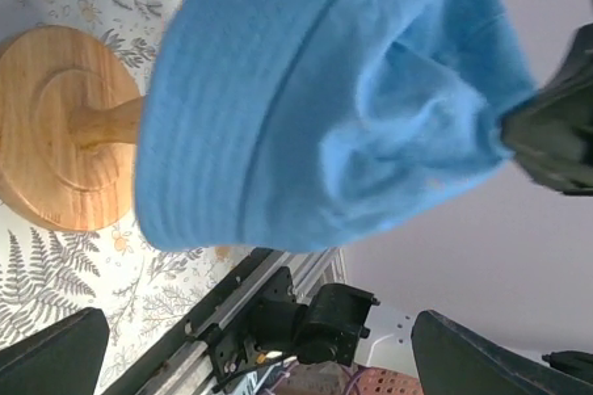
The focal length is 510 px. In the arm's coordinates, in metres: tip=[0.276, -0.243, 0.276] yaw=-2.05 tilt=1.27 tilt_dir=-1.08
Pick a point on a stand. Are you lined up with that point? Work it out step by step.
Stand: pixel (50, 124)
Spot straight below the gripper: left of the picture
Gap right in the picture ~ 0.111 m
Gap up in the picture ~ 0.113 m
Picture right, in the arm's axes = (cos(yaw), sin(yaw)) = (cos(-2.05), sin(-2.05)) = (-0.461, -0.887)
Picture up, in the arm's axes = (-sin(yaw), cos(yaw)) = (0.887, -0.461)
Move = gap right * picture right + gap up * picture up = 0.111 * (-0.461, -0.887) + 0.113 * (0.887, -0.461) = (0.049, -0.151) m
New position = tip + move = (0.276, -0.243) + (0.049, -0.151) = (0.325, -0.394) m
Distance to move = sqrt(0.049**2 + (-0.151)**2) = 0.159 m
Lined up (within 0.02 m)? 0.159 >= 0.02, so no
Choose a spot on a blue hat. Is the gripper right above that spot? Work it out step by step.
Blue hat: pixel (326, 91)
Spot straight below the gripper: left of the picture
Gap right in the picture ~ 0.075 m
Gap up in the picture ~ 0.090 m
Picture right, in the arm's axes = (cos(yaw), sin(yaw)) = (cos(-2.05), sin(-2.05)) = (-0.461, -0.887)
Picture up, in the arm's axes = (-sin(yaw), cos(yaw)) = (0.887, -0.461)
Move = gap right * picture right + gap up * picture up = 0.075 * (-0.461, -0.887) + 0.090 * (0.887, -0.461) = (0.045, -0.108) m
New position = tip + move = (0.276, -0.243) + (0.045, -0.108) = (0.321, -0.351) m
Distance to move = sqrt(0.045**2 + (-0.108)**2) = 0.117 m
Lined up (within 0.02 m)? 0.117 >= 0.02, so no
